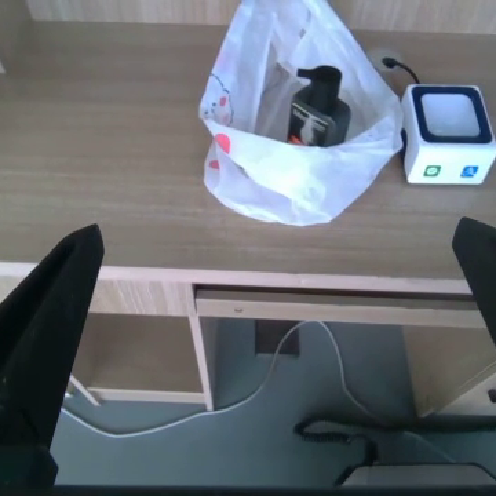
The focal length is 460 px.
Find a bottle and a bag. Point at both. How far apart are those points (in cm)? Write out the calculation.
Bottle: at (318, 112), depth ≈ 47.7 cm
Bag: at (284, 183), depth ≈ 46.5 cm
Gap across the image ≈ 8.5 cm
Depth gap = 47.7 − 46.5 = 1.2 cm
Total distance = √(gap across the image² + depth gap²) = √(8.5² + 1.2²) = 8.6 cm
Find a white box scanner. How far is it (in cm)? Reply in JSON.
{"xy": [449, 135], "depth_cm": 52.1}
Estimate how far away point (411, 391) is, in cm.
111.8
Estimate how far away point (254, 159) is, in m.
0.475
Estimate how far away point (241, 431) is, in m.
1.065
